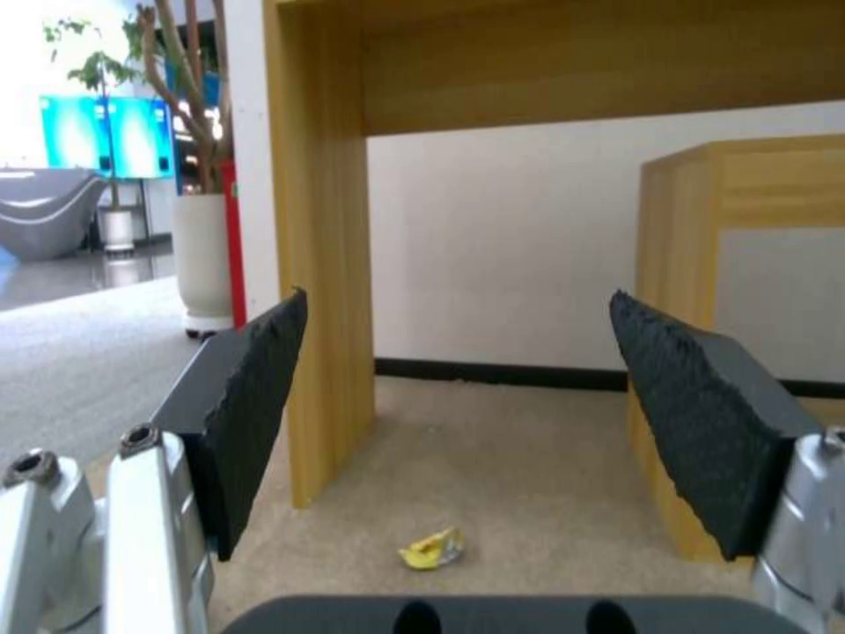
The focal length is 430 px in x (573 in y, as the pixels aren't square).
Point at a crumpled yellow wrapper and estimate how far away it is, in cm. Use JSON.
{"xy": [432, 548], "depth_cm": 73.9}
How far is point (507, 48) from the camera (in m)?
1.00
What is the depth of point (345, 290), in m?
1.04
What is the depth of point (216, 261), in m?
1.90
